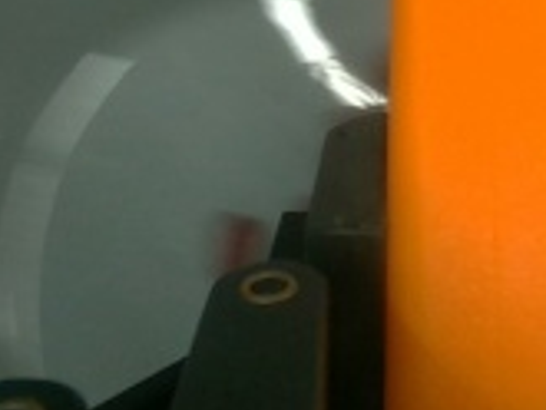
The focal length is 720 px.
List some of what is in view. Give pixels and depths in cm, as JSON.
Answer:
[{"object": "orange handle", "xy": [494, 166], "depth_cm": 7.6}]

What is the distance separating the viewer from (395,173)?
0.080 metres

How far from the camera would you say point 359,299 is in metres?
0.079

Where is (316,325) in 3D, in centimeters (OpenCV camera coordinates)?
(0.4, 1.1, 6.7)

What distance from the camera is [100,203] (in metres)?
0.181

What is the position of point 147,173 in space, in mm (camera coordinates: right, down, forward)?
(-29, -8, 180)

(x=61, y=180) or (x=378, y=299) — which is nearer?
(x=378, y=299)

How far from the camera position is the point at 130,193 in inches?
7.08

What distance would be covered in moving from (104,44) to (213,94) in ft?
0.113

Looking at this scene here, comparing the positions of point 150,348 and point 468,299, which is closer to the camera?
point 468,299

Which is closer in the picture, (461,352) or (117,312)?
(461,352)

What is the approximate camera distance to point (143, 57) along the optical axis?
0.192 m

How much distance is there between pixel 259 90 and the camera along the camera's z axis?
0.591 feet

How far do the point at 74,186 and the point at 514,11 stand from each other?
12.9 cm

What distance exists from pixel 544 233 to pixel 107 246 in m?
0.123

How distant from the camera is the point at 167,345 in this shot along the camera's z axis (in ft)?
0.541

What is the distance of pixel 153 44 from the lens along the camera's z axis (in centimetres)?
19.3

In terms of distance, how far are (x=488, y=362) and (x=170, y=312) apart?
0.106 m
